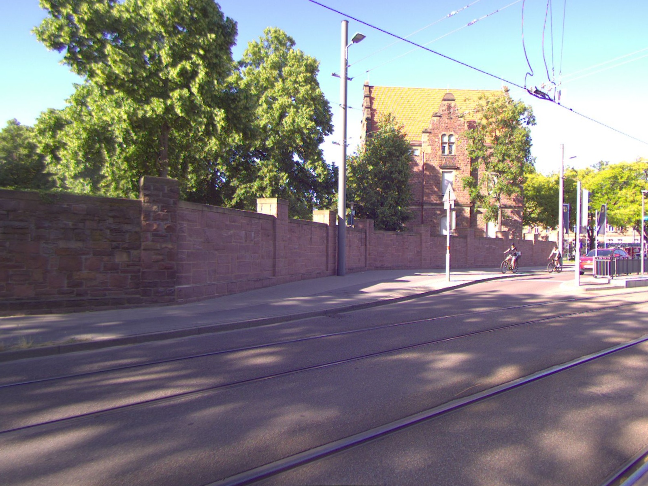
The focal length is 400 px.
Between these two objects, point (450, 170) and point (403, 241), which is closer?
point (403, 241)

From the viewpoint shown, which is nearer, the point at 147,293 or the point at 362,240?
the point at 147,293

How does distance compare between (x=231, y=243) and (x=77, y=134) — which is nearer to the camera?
(x=231, y=243)

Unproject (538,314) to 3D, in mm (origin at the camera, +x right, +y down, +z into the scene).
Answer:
(5009, 1593, 9062)

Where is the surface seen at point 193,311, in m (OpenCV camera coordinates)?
(-2.61, 1.32, 8.15)

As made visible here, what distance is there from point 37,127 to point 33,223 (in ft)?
38.4

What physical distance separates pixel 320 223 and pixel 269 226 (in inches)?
149

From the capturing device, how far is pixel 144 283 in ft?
29.3

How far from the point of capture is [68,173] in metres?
15.1

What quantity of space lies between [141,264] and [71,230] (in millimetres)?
1462

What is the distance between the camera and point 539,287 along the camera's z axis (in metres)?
14.1

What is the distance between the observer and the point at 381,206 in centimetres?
2465

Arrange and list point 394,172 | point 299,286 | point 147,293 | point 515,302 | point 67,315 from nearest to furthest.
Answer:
point 67,315 → point 147,293 → point 515,302 → point 299,286 → point 394,172

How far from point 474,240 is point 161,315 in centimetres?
2416

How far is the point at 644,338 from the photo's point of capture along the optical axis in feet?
21.5

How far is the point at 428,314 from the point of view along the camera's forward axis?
890 centimetres

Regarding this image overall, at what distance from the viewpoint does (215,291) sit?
34.2 ft

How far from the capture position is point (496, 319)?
8.31 metres

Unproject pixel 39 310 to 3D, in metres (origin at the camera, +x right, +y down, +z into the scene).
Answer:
(-5.51, 1.25, 8.05)

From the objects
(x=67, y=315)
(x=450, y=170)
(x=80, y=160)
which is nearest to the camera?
(x=67, y=315)

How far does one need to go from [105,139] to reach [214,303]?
9.88 meters

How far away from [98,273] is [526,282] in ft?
49.6

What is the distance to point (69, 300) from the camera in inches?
327
